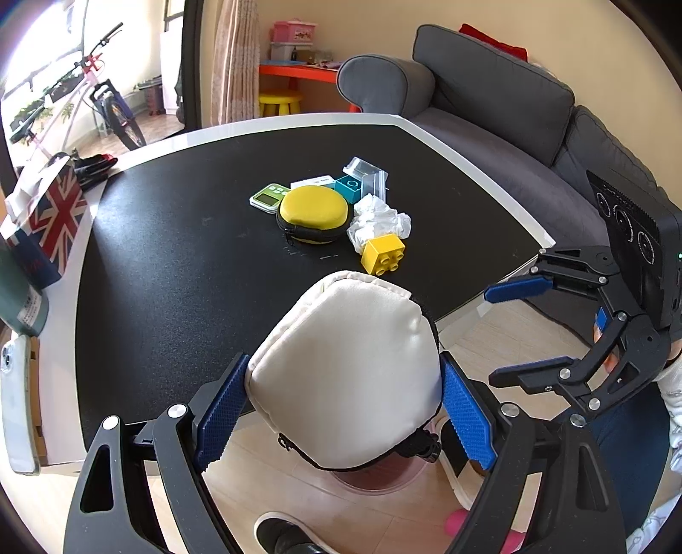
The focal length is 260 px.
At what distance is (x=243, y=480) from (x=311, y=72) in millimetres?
1489

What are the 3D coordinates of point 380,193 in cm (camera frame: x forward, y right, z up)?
(25.1, 3.6, 9.7)

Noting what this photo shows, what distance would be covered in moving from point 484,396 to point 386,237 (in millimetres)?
182

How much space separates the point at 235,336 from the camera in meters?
0.190

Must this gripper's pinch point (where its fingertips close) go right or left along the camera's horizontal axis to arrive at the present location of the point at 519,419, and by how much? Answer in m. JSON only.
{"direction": "right", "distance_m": 0.055}

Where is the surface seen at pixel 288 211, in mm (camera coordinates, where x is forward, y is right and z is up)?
(242, -54, 76)

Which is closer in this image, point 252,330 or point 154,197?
point 252,330

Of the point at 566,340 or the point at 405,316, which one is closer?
the point at 405,316

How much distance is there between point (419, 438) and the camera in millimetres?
102

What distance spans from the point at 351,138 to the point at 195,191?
1.002 ft

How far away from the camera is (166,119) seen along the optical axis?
1446 mm

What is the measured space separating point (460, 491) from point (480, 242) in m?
0.536

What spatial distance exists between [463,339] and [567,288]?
0.660 metres

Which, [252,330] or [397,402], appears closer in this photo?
[397,402]

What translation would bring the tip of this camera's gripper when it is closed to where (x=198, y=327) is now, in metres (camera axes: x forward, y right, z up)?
(0.057, -0.117, 0.004)

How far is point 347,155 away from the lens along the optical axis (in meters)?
0.393

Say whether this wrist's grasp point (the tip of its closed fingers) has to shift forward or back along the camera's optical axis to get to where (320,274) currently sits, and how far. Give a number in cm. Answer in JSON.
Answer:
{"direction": "forward", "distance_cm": 10.8}

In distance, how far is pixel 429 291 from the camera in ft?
0.818

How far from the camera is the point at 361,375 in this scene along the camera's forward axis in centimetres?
9.5

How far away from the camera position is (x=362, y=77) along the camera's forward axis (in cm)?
58.3

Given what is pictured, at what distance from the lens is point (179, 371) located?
16.3cm

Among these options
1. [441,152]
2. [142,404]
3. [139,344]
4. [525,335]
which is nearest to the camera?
[142,404]

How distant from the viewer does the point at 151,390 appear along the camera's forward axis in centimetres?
14.8

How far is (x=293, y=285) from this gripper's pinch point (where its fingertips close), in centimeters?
11.3

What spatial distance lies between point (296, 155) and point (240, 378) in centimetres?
36.8

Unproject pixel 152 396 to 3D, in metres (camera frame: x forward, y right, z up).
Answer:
(0.146, -0.144, -0.080)

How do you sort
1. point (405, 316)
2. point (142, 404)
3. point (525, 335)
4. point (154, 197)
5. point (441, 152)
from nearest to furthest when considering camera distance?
point (405, 316), point (142, 404), point (154, 197), point (441, 152), point (525, 335)
